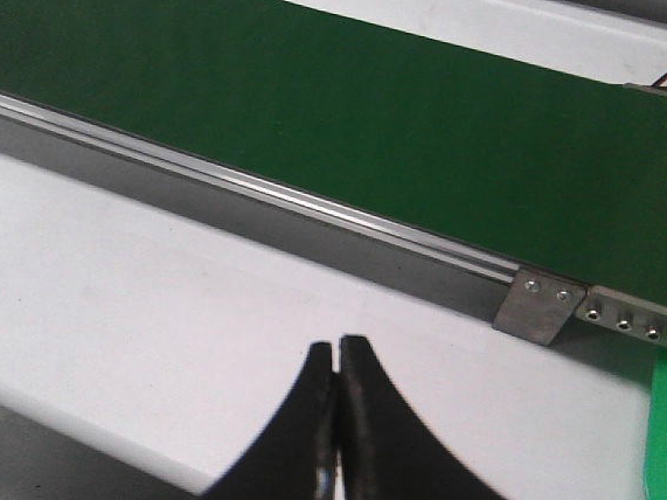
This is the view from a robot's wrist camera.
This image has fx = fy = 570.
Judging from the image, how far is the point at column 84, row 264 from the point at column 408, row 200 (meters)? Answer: 0.206 m
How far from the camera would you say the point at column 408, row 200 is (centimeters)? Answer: 30.7 cm
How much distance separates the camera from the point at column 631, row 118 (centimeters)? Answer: 33.7 cm
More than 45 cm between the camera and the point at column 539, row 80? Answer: no
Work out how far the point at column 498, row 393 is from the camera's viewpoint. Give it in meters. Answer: 0.324 m
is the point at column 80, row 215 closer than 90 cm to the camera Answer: yes
